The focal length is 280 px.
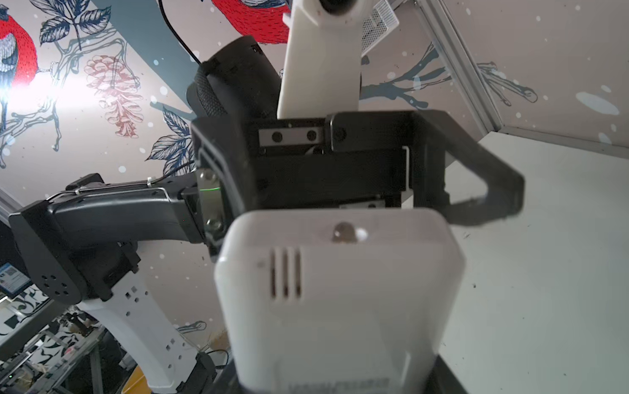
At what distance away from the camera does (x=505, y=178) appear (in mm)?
104

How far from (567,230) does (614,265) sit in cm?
7.0

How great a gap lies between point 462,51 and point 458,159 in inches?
24.63

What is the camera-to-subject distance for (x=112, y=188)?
1.080 ft

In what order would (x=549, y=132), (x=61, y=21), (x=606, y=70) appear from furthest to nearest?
(x=61, y=21) → (x=549, y=132) → (x=606, y=70)

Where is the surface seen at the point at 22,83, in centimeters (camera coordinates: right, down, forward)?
(-63.6, -23.2, 67.9)

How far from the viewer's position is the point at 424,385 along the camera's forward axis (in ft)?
0.263

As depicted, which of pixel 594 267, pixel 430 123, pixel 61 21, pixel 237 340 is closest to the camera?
pixel 237 340

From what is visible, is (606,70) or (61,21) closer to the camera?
(606,70)

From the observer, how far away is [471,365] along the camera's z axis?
31.0cm

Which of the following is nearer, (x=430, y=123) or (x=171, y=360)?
(x=430, y=123)

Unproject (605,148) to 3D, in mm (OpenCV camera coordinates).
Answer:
(451, -70, 405)

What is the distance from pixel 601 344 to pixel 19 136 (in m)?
1.082

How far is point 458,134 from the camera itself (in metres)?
0.135

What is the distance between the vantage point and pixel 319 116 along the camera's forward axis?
16.5 cm

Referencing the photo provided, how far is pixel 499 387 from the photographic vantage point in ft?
0.906

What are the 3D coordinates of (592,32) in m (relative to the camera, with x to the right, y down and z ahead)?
(0.365, -0.202, 0.345)

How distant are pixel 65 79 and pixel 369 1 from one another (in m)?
0.800

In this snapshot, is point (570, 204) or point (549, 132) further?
point (549, 132)

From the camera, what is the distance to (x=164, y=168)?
28.91 inches

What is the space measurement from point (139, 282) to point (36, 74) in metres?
0.570

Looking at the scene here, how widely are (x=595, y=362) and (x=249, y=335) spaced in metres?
0.336

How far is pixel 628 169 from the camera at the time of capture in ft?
1.111
